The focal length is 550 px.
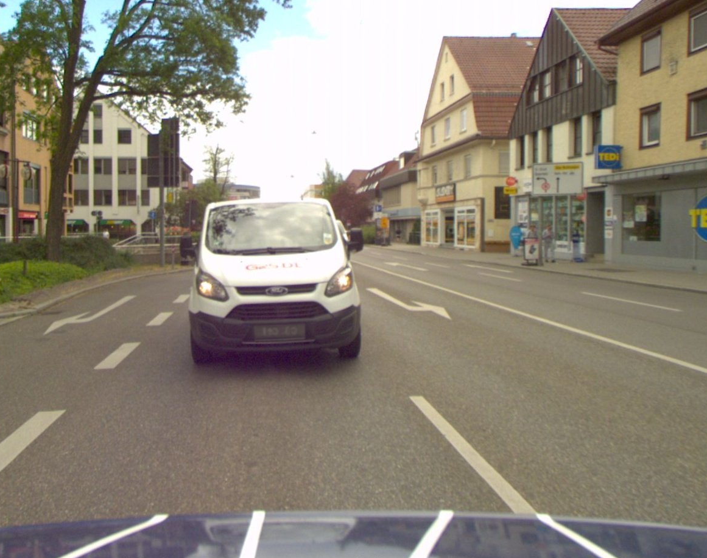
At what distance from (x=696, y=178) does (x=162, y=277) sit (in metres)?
17.7

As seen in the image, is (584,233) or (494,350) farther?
(584,233)

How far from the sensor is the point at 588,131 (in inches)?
977

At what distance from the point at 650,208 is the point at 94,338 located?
21.4 metres

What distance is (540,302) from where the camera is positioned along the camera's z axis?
41.4 feet

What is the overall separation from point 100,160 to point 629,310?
190 ft

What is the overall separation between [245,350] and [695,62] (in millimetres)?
19623

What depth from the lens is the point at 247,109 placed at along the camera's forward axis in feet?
64.4

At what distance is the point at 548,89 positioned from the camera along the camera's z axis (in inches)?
1108

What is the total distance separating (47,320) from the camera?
1045 centimetres

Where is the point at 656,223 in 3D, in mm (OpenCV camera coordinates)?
(10316, -2078, 21535)

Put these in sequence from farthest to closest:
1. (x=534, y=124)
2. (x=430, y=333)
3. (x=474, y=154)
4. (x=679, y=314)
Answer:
1. (x=474, y=154)
2. (x=534, y=124)
3. (x=679, y=314)
4. (x=430, y=333)

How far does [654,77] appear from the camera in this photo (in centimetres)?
2105

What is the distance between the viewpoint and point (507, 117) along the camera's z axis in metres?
35.8

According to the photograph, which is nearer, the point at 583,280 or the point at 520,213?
the point at 583,280

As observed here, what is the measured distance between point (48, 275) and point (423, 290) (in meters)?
10.1

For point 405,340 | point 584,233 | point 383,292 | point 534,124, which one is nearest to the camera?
point 405,340

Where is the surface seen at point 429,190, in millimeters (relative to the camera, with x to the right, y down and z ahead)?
(5561, -7192, 45821)

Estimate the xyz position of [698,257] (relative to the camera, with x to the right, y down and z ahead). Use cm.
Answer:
(1046, -79, 1951)

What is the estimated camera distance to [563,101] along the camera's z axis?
2643 centimetres

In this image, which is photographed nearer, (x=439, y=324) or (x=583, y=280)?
(x=439, y=324)

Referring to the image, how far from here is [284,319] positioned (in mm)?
5826

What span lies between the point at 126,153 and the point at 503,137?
39.0 metres
